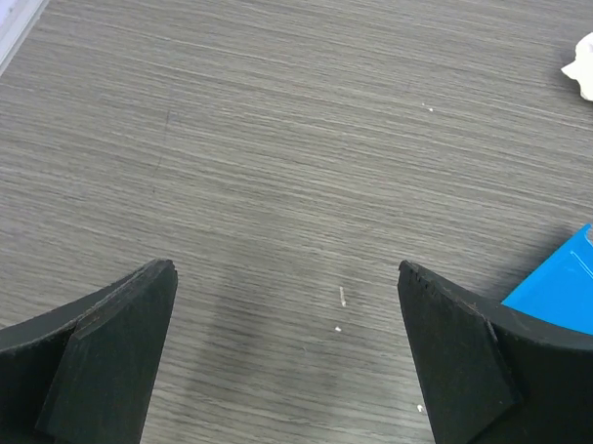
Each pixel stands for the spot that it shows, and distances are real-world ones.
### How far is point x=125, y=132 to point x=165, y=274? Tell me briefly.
About 13.9 centimeters apart.

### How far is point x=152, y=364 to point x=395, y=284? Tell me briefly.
About 13.5 centimeters apart.

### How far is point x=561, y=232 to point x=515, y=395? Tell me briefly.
About 20.2 centimeters apart.

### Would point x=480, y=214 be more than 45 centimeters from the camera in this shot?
No

